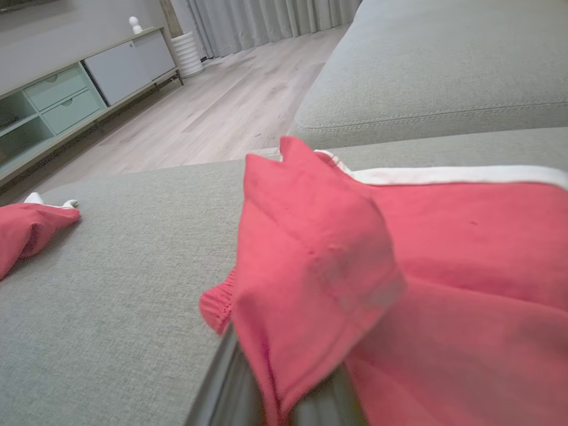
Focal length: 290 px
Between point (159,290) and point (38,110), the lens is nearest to point (159,290).
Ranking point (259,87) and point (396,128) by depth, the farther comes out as point (259,87).
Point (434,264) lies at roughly 0.14m from the camera.
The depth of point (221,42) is 3.50m.
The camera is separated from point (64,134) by 1.79m.
